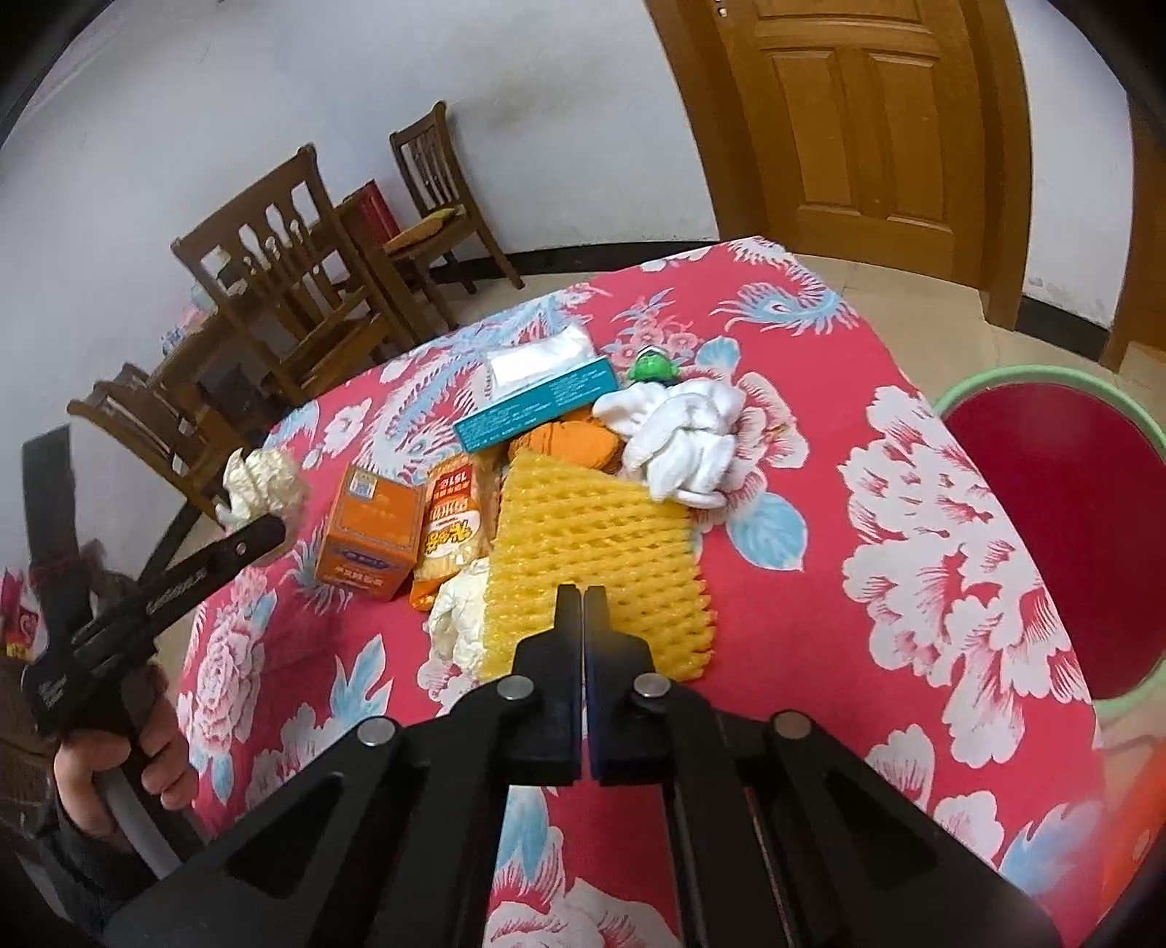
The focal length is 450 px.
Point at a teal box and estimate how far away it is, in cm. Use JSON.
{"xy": [540, 413], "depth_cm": 23.1}
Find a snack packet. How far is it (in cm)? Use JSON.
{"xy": [449, 533], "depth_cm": 20.8}
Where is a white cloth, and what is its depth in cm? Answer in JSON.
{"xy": [678, 438], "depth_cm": 17.8}
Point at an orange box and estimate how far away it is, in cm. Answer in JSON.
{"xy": [372, 529], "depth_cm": 19.1}
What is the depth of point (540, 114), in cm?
117.6
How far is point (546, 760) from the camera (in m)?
0.07
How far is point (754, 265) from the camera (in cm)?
31.8
